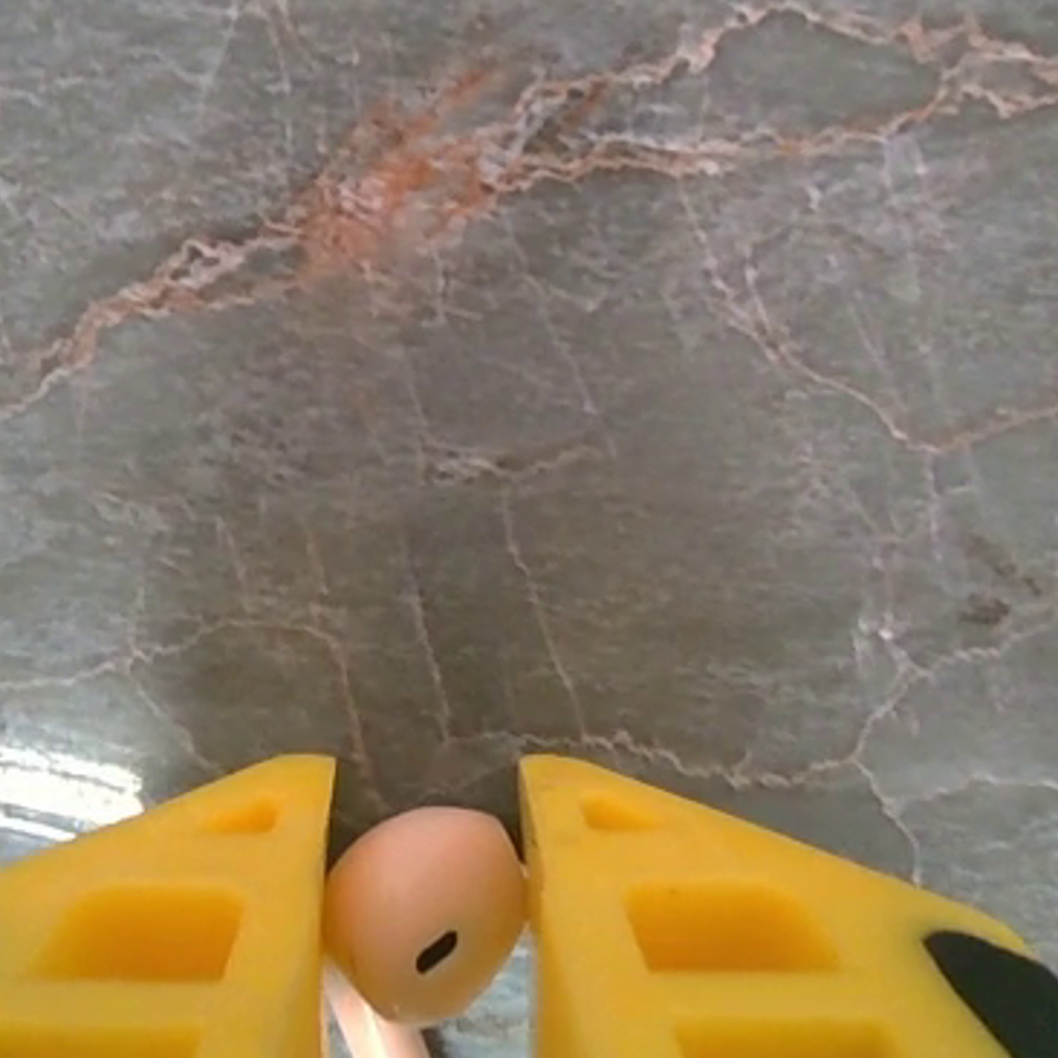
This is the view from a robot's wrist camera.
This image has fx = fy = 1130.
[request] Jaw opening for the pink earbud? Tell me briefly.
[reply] About 0.016 m, judging by the image.
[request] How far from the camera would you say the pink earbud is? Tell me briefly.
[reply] Approximately 0.086 m.
